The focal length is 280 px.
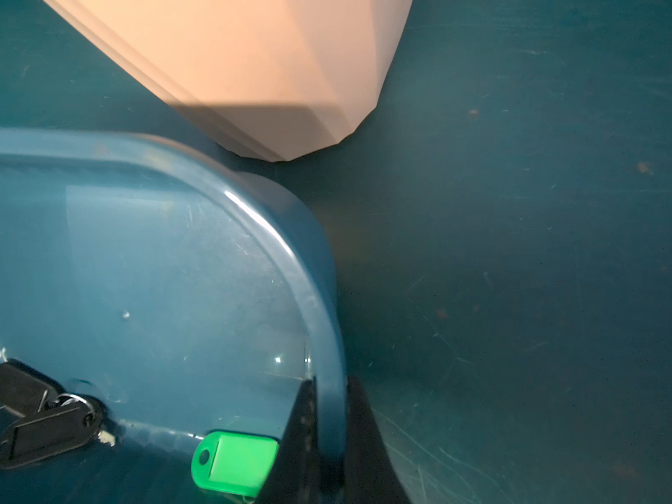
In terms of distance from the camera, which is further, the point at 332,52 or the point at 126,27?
the point at 332,52

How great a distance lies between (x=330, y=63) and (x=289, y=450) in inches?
5.14

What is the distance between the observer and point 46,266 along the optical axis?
136 mm

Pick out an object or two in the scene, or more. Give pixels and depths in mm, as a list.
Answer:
- translucent blue storage box (177, 148): 60 mm
- green-tagged key (235, 462): 137 mm

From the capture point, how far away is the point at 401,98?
0.661 feet

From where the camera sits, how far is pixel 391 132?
0.640 ft

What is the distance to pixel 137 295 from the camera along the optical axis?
0.449 ft

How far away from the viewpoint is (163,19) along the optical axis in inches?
3.39

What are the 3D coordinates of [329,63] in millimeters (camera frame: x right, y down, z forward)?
(-3, -76, 120)

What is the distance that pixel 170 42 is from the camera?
9.3cm

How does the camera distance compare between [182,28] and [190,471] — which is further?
[190,471]

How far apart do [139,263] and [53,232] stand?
0.153ft

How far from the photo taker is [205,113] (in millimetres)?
130

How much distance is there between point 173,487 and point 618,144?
0.307 metres

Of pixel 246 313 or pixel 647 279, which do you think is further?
pixel 647 279

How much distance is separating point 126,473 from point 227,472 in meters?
0.057

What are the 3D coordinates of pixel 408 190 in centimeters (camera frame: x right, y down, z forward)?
(4.5, -3.7, 18.3)

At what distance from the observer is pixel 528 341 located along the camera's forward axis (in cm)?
15.7
